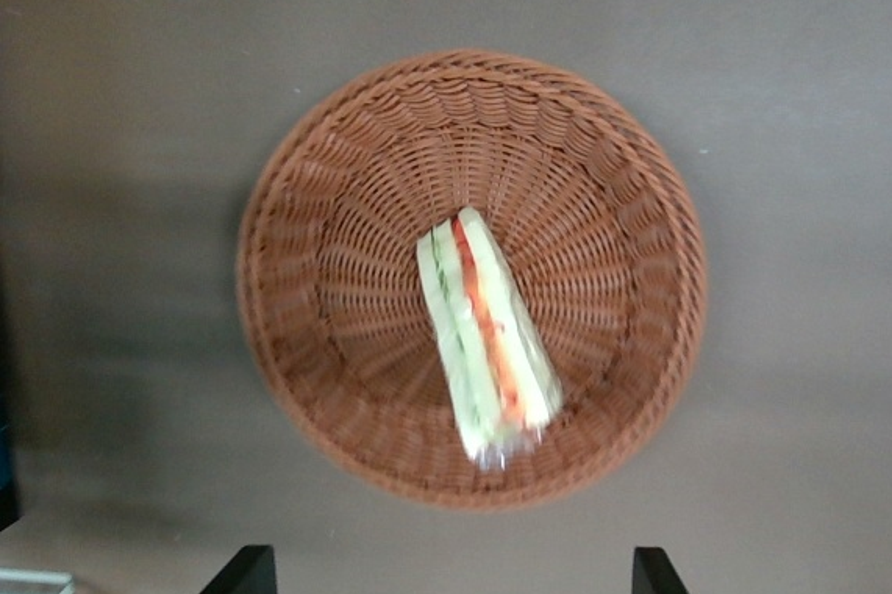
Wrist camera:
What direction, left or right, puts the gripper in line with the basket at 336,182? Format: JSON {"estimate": "left"}
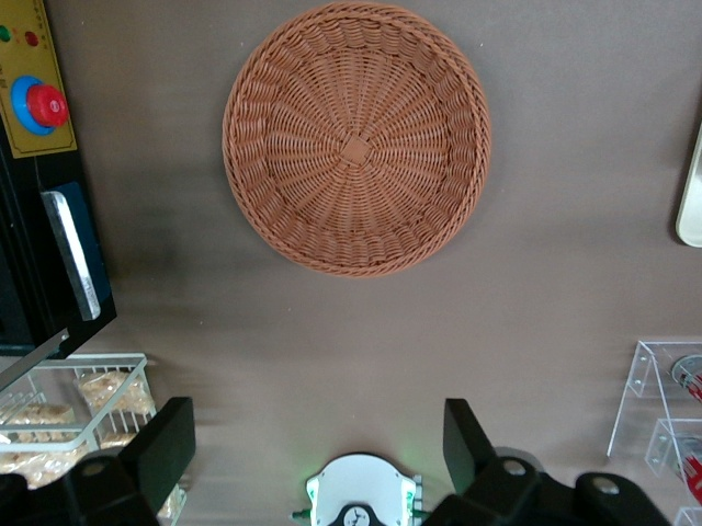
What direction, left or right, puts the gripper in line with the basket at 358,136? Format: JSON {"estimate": "right"}
